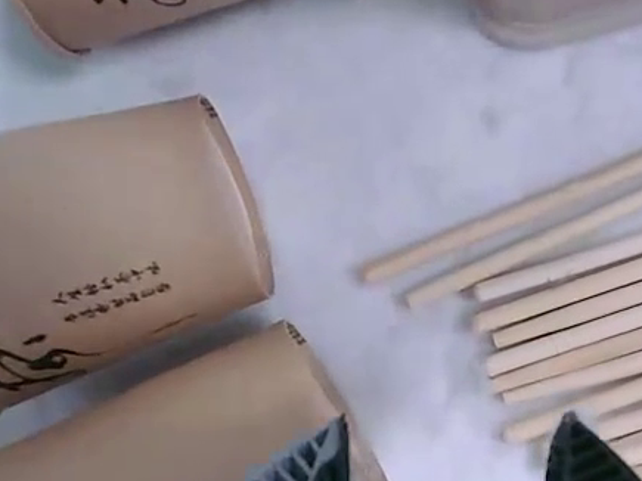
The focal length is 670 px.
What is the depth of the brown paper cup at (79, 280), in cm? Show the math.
Real size ~ 6.0 cm
Edge pixels: (51, 126), (96, 368)
Size in the image = sqrt((96 - 51)**2 + (368 - 126)**2) = 246 px
Depth = focal length * real size / size in the image = 670 * 6.0 / 246 = 16.3 cm
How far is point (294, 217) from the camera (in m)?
0.203
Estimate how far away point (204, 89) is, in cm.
20.9
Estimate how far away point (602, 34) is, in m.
0.190
